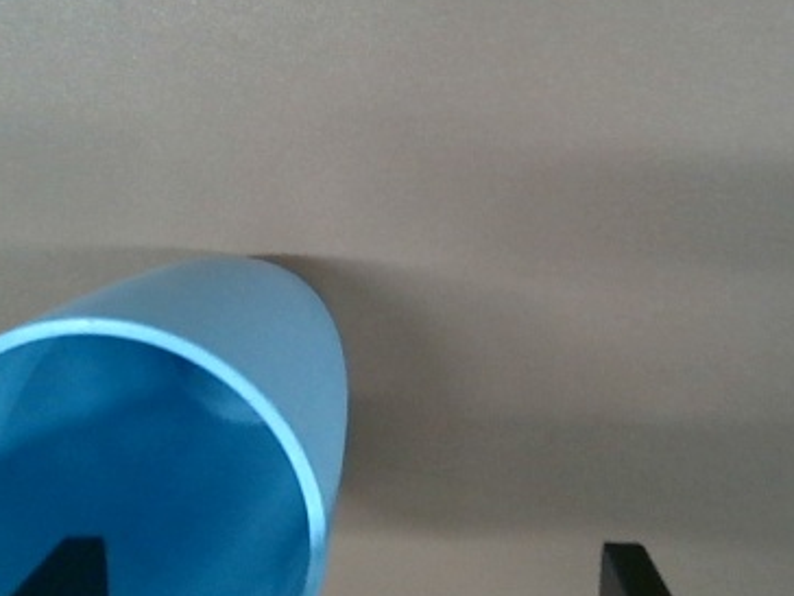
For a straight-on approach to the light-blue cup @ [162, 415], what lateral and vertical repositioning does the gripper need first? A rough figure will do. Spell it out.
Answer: left six centimetres, up zero centimetres
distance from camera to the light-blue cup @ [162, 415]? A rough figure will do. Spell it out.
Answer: twenty-four centimetres
